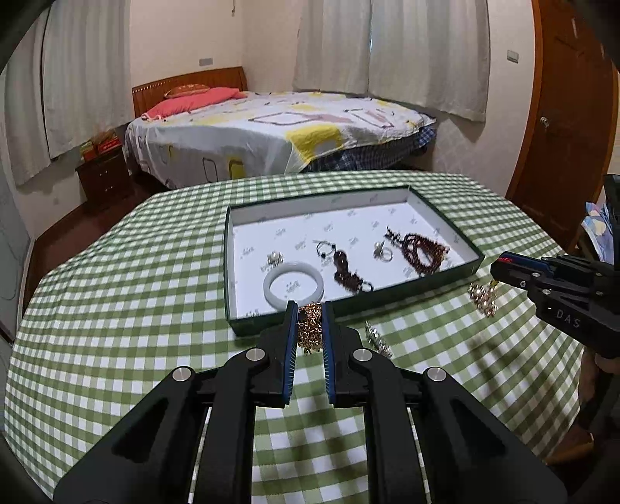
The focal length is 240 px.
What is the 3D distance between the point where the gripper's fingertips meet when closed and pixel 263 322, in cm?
10.0

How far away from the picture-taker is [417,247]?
0.324 m

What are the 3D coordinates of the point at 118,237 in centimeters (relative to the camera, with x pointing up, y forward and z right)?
(2.6, 36.1, -38.0)

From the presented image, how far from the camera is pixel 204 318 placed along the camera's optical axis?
239 millimetres

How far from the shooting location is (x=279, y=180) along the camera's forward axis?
542 mm

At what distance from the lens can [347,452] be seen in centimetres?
13.9

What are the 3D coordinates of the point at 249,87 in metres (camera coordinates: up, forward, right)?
(1.925, 2.283, -0.725)

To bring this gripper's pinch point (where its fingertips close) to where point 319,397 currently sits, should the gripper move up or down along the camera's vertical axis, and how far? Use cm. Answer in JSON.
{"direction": "down", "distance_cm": 9.3}

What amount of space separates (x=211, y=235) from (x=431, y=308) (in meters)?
0.327

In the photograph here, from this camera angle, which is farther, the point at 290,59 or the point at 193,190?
the point at 290,59

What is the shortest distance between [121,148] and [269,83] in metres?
1.648

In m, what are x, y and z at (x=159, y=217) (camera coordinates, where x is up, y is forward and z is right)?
(0.070, 0.432, -0.322)

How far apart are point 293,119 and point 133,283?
70.6 cm

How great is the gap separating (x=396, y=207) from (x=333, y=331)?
369 millimetres

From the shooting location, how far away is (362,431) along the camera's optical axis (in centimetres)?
15.3

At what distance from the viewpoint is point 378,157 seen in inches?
37.81

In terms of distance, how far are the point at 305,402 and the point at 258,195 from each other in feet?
1.345

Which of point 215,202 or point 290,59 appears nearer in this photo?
point 215,202

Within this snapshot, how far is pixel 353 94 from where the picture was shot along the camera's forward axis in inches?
63.43

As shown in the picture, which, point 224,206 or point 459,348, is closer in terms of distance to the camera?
point 459,348

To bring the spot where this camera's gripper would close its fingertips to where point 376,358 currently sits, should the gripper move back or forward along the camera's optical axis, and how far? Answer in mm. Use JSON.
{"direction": "back", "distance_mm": 58}

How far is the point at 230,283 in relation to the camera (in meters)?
0.253

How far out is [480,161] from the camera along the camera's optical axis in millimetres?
1335

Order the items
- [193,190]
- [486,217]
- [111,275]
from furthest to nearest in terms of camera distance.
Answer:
[193,190] → [486,217] → [111,275]

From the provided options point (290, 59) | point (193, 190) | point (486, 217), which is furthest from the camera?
point (290, 59)

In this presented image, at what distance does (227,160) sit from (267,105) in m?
0.683

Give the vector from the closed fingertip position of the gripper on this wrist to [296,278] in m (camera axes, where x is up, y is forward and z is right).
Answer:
(0.001, 0.156, -0.017)
